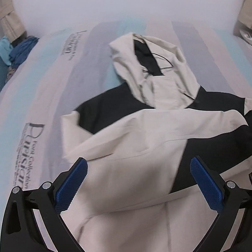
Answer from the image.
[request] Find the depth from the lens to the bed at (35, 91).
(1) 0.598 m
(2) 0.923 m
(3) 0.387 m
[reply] (3)
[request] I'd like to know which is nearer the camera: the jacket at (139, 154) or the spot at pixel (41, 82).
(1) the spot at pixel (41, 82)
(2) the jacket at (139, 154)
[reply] (2)
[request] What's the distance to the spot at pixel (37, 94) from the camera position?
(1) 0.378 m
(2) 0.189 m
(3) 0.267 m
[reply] (1)
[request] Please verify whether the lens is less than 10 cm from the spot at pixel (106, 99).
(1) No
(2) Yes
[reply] (1)
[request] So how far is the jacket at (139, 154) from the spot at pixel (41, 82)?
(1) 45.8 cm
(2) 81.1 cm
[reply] (1)
